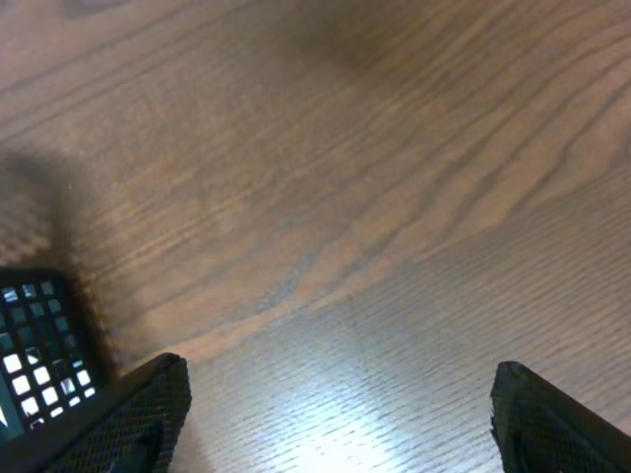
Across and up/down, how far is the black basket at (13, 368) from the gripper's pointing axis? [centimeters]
left by 16.8, down by 8.2
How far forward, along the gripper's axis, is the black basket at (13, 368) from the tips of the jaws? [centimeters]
9.6
